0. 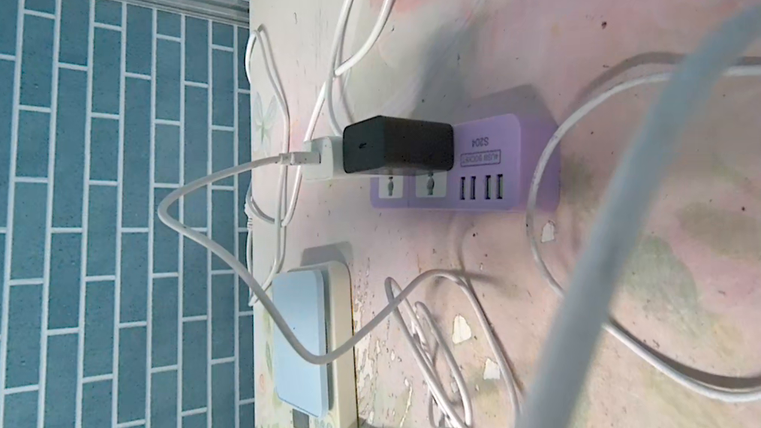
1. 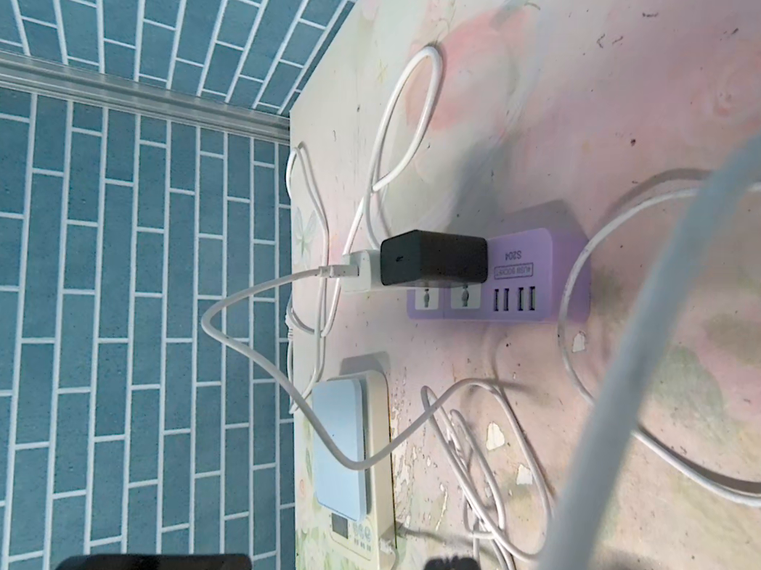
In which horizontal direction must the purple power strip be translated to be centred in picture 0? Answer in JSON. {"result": "left"}
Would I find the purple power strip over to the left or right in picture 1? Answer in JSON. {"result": "right"}
